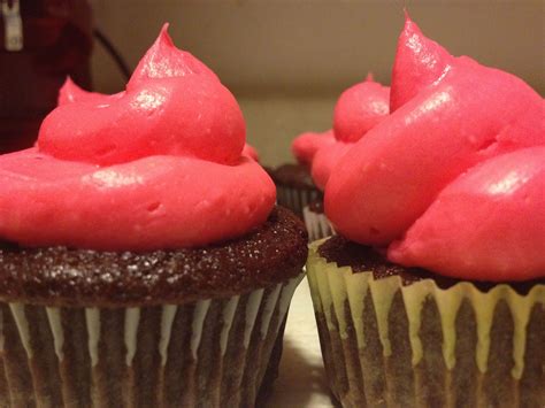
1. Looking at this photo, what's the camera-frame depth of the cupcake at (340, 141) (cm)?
Approximately 36.2 centimetres
